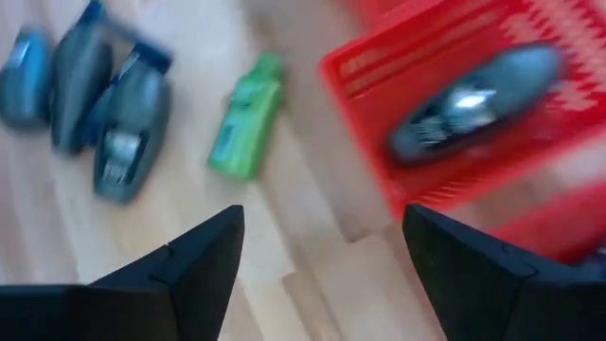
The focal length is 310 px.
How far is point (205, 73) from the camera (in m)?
0.271
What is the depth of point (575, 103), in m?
0.199
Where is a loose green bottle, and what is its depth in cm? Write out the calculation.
Position in the image: (245, 133)
Opposite edges: (230, 175), (273, 53)
Size in pixels = √((273 - 230)² + (175 - 53)²) = 129 px
Physical size ≈ 10.0 cm
Distance = focal length · physical size / size in pixels = 310 · 10.0 / 129 = 24.0 cm
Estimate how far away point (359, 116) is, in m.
0.237
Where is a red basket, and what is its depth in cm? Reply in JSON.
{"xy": [380, 65], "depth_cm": 21.7}
